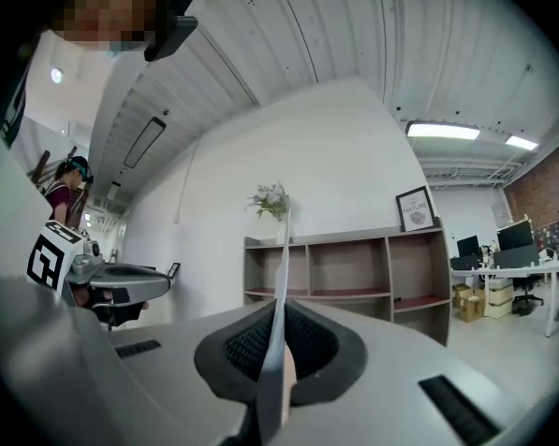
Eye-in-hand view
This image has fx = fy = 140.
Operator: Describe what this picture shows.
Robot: A fisheye view from a gripper over a pale surface shows a room with white walls, an empty shelving unit, a person at the left and desks with monitors at the right.
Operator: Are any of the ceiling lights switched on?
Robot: Yes, some are lit.
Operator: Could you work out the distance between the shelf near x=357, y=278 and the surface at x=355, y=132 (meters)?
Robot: 0.958
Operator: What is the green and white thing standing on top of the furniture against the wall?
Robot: A vase of flowers
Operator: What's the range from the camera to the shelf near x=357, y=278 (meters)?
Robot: 0.599
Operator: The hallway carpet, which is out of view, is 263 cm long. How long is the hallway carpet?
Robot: The hallway carpet is 263 cm long.
